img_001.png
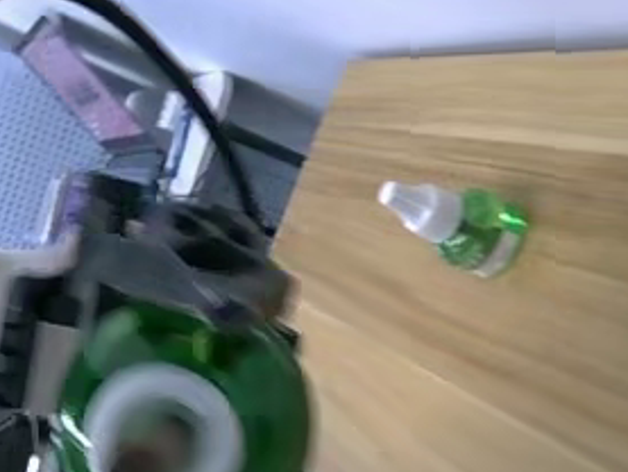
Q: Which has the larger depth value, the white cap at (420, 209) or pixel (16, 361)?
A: the white cap at (420, 209)
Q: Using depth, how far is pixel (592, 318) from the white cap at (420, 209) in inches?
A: roughly 4.1 inches
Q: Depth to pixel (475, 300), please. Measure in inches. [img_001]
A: roughly 21.2 inches
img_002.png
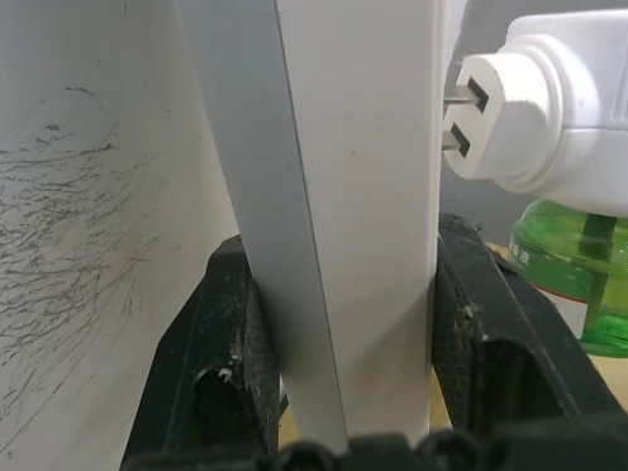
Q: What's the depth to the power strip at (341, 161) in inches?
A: roughly 2.5 inches
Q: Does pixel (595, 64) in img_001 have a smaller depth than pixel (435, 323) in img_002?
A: no
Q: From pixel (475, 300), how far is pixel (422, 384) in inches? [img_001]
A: roughly 2.4 inches
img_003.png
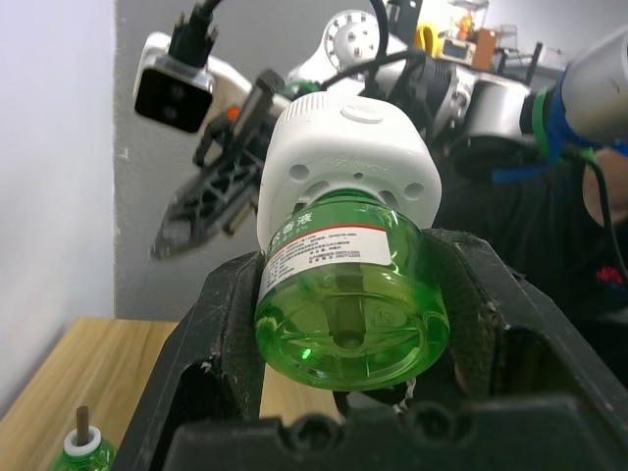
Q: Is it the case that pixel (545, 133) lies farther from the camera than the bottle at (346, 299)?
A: yes
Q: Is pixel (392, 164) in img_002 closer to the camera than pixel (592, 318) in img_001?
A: yes
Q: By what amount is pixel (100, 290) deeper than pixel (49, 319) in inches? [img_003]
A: roughly 6.6 inches
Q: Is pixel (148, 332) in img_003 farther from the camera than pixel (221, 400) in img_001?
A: yes
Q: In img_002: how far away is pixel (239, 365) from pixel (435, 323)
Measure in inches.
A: roughly 1.3 inches
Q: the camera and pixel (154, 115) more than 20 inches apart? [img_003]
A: no
